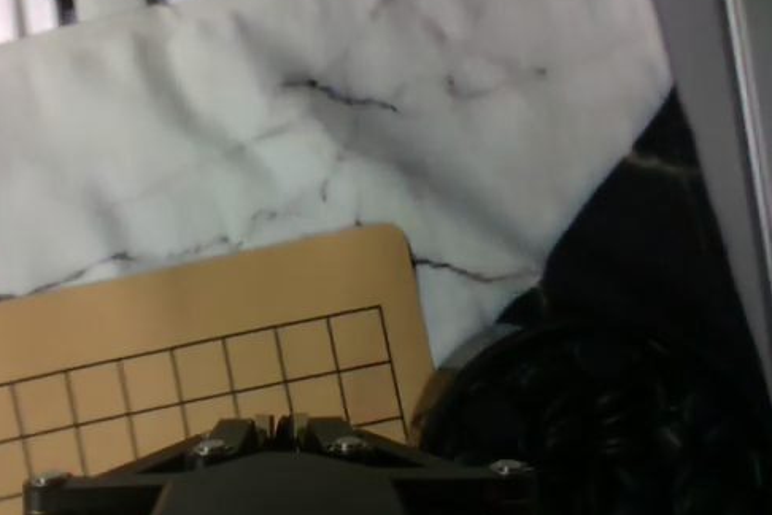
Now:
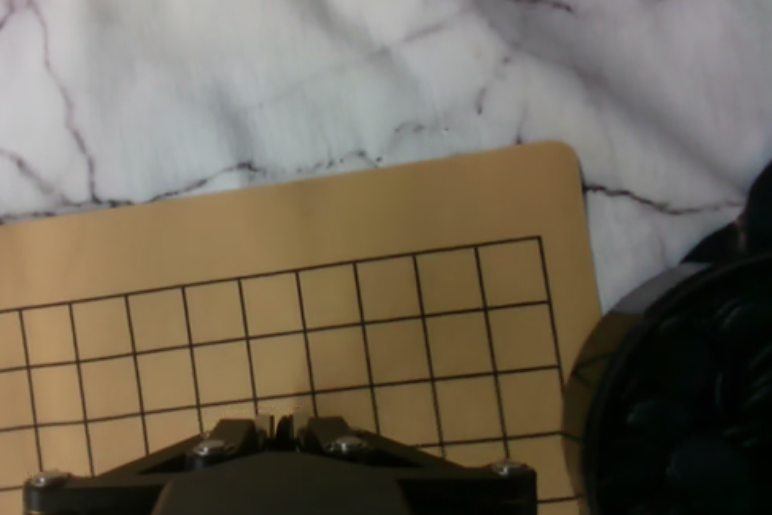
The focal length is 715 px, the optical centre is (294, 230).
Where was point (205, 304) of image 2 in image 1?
[88, 386]
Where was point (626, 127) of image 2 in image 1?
[445, 209]
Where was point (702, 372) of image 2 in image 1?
[507, 422]
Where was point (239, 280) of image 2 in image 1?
[119, 361]
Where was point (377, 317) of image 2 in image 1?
[245, 385]
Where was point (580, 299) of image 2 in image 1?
[416, 358]
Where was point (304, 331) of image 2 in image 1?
[180, 403]
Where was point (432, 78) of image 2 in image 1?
[282, 172]
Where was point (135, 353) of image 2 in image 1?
[24, 436]
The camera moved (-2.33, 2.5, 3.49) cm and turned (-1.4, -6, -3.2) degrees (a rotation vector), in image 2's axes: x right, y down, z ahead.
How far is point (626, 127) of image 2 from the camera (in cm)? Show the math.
In image 1: (445, 209)
Lens distortion: small
Without the rotation = (445, 209) rotated by (1.4, 6, 3.2) degrees = (527, 201)
Parallax in x = 527 - 626 = -99 px
Pixels from centre = 527 - 294 = 233 px
Depth = (focal length × move right - pixels from centre × move ahead) / parallax = (715 × (-2.33) - 233 × 3.49) / (-99) = (-1665.95 - 813.17) / (-99) = -2479.12 / (-99) = 25.0 cm
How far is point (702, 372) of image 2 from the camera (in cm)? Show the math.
In image 1: (507, 422)
Lens distortion: small
Without the rotation = (507, 422) rotated by (1.4, 6, 3.2) degrees = (579, 424)
Parallax in x = 579 - 702 = -123 px
Pixels from centre = 579 - 294 = 285 px
Depth = (focal length × move right - pixels from centre × move ahead) / parallax = (715 × (-2.33) - 285 × 3.49) / (-123) = (-1665.95 - 994.65) / (-123) = -2660.6 / (-123) = 21.6 cm
